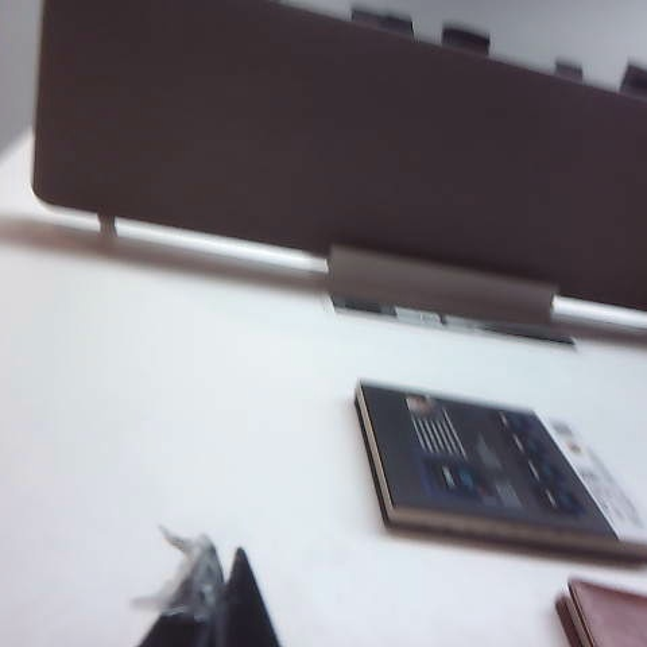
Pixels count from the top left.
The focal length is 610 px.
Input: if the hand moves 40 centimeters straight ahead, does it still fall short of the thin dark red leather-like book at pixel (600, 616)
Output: No.
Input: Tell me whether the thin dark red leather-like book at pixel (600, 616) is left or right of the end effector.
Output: Right.
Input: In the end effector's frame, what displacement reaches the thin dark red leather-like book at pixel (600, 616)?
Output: Right by 22.8 centimeters; down by 30.3 centimeters; forward by 21.1 centimeters.
